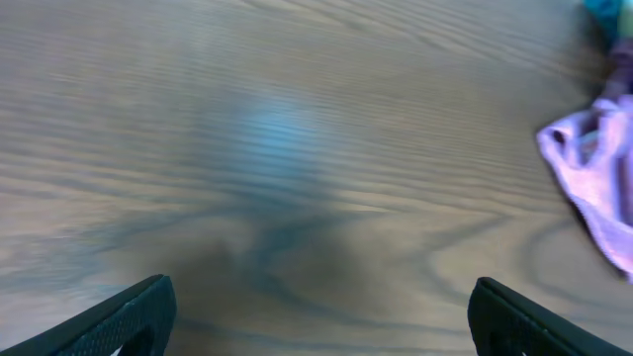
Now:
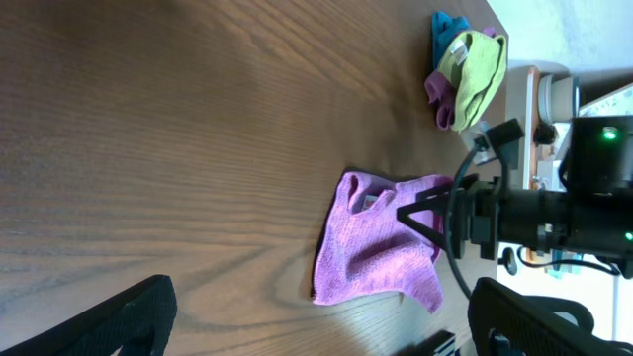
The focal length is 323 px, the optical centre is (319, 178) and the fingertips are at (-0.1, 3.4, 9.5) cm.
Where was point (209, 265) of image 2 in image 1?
[447, 226]
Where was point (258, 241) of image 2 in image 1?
[490, 208]
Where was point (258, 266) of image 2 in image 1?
[502, 237]
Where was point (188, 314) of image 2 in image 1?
[442, 278]
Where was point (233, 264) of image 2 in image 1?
[473, 230]
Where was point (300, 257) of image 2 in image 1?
[550, 234]
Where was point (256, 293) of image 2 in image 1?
[512, 270]
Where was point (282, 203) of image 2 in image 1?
[501, 170]
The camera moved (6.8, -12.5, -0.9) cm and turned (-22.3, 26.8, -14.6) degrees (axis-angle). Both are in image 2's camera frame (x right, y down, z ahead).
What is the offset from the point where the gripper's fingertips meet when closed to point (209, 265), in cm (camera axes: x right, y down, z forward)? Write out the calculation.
Same point in image 1: (447, 226)
Lens distortion: small
Without the rotation = (447, 226) rotated by (22.3, -26.8, 14.6) degrees = (291, 109)
Shift in y = 109 - 265 = -156 px
Pixels from centre = 109 - 178 = -69 px
Depth = (focal length * move down - pixels from centre * move ahead) / shift = (323 * (-12.5) - (-69) * (-0.9)) / (-156) = (-4037.5 - 62.1) / (-156) = -4099.6 / (-156) = 26.3 cm
Right of the camera = (x - centre x) * depth / focal length = (209 - 319) * 26.3 / 323 = -9.0 cm
Down from the camera = (y - centre y) * depth / focal length = (265 - 178) * 26.3 / 323 = 7.1 cm
From the fingertips = (right, down, depth) - fingertips = (-9.0, 7.1, 26.3) - (-0.1, 3.4, 9.5) = (-8.9, 3.7, 16.8) cm
Would closing now pinch that exact spot? no
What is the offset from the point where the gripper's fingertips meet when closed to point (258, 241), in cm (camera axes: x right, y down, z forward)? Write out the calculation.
Same point in image 1: (490, 208)
Lens distortion: small
Without the rotation = (490, 208) rotated by (22.3, -26.8, 14.6) degrees = (331, 103)
Shift in y = 103 - 241 = -138 px
Pixels from centre = 103 - 178 = -75 px
Depth = (focal length * move down - pixels from centre * move ahead) / shift = (323 * (-12.5) - (-75) * (-0.9)) / (-138) = (-4037.5 - 67.5) / (-138) = -4105 / (-138) = 29.7 cm
Right of the camera = (x - centre x) * depth / focal length = (258 - 319) * 29.7 / 323 = -5.6 cm
Down from the camera = (y - centre y) * depth / focal length = (241 - 178) * 29.7 / 323 = 5.8 cm
From the fingertips = (right, down, depth) - fingertips = (-5.6, 5.8, 29.7) - (-0.1, 3.4, 9.5) = (-5.5, 2.4, 20.2) cm
Would closing now pinch that exact spot? no
